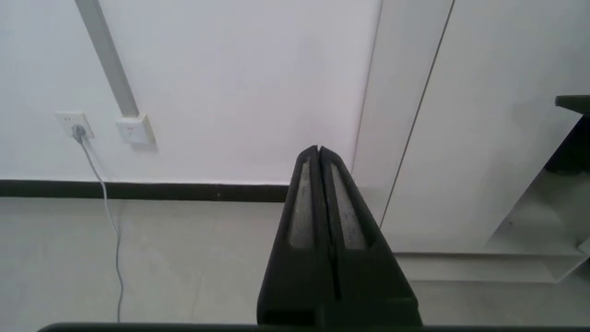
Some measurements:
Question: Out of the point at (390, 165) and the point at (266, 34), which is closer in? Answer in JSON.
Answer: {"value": "point at (390, 165)"}

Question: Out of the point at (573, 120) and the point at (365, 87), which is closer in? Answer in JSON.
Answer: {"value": "point at (573, 120)"}

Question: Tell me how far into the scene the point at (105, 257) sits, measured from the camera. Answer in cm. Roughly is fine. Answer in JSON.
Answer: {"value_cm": 70}

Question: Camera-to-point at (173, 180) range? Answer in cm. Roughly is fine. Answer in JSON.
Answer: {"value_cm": 78}

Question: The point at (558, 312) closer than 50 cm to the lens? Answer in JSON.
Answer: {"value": false}

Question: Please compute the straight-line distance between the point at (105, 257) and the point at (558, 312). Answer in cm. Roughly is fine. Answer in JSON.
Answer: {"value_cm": 104}

